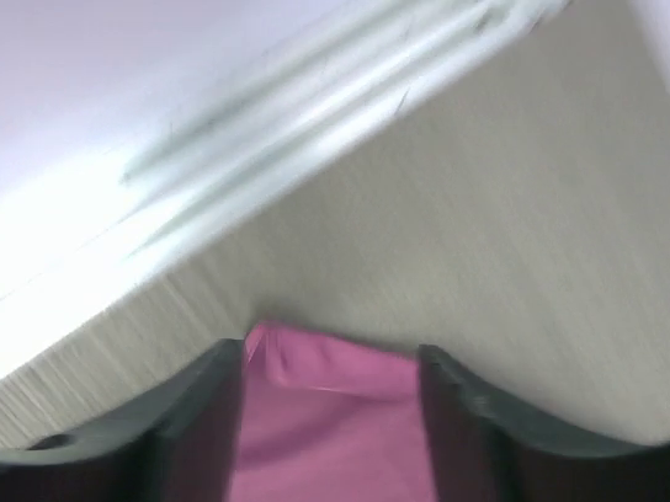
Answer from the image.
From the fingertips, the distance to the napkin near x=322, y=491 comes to 0.175 meters.
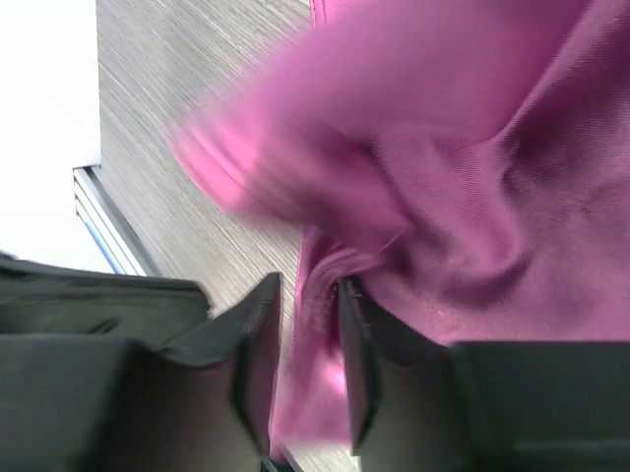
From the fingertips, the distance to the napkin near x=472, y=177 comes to 0.070 meters.
